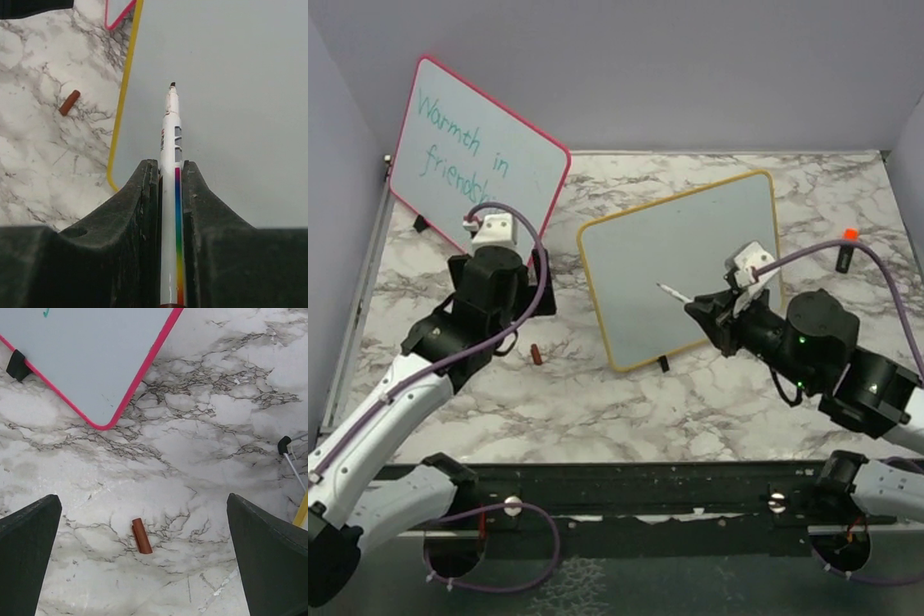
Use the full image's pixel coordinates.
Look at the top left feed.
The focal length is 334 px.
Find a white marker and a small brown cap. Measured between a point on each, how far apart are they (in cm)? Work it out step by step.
White marker: pixel (171, 128), depth ≈ 16.0 cm
Small brown cap: pixel (69, 103), depth ≈ 47.7 cm
Offset in the image plane ≈ 16.1 cm
Depth offset = 47.7 − 16.0 = 31.7 cm
Total distance = √(offset in the image plane² + depth offset²) = √(16.1² + 31.7²) = 35.6 cm
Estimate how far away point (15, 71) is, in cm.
50.9
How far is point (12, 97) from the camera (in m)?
0.486
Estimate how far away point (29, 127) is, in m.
0.464
